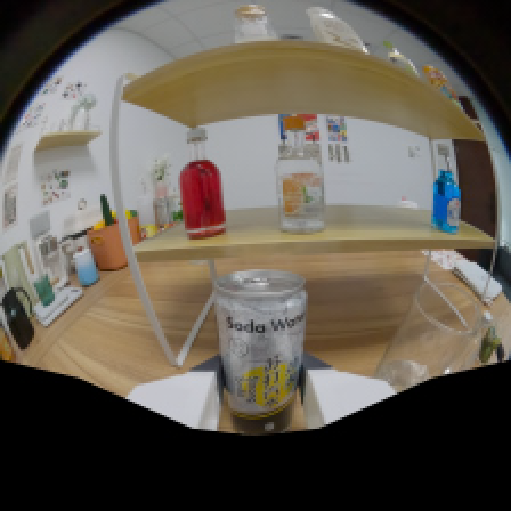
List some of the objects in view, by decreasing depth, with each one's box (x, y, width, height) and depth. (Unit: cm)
- orange basket: [87, 217, 54, 52], 50.3 cm
- red liquid bottle: [180, 128, 46, 112], 15.3 cm
- clear glass bottle: [276, 116, 48, 117], 13.5 cm

